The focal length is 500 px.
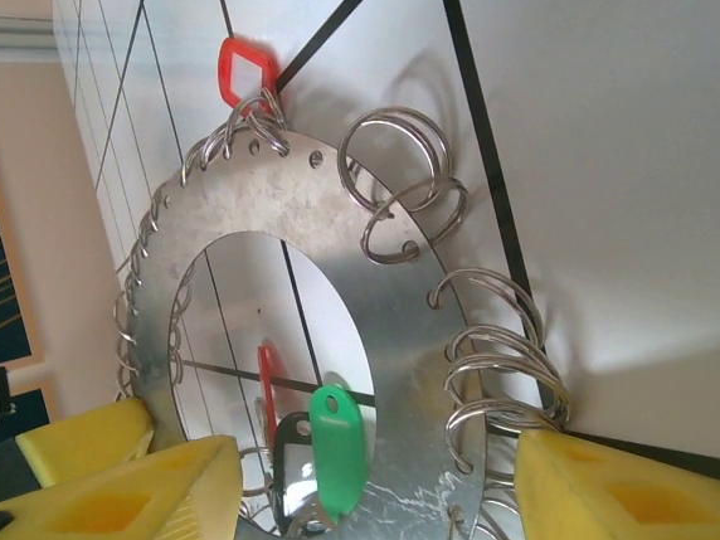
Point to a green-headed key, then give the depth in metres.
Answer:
(336,451), 0.156 metres

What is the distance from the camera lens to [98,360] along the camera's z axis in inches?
25.52

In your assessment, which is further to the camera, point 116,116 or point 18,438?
point 116,116

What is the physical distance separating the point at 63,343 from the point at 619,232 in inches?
27.83

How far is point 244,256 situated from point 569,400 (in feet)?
0.509

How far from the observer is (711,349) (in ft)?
0.217

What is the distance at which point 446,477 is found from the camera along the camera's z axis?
0.109m

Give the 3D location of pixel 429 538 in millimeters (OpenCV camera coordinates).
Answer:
(16, 63, 115)

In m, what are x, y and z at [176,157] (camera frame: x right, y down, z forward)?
(-0.098, -0.060, 0.268)

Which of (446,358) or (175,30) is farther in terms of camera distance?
(175,30)

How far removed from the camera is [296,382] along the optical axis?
195mm

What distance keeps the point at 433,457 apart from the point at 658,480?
5.1 centimetres

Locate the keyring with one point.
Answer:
[286,199]

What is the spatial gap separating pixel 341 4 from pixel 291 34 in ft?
0.089

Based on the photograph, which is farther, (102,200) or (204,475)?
(102,200)

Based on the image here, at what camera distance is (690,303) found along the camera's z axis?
6.7 cm

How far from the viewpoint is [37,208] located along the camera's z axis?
25.04 inches

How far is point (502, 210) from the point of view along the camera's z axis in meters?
0.091

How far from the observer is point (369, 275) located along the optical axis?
0.114 m
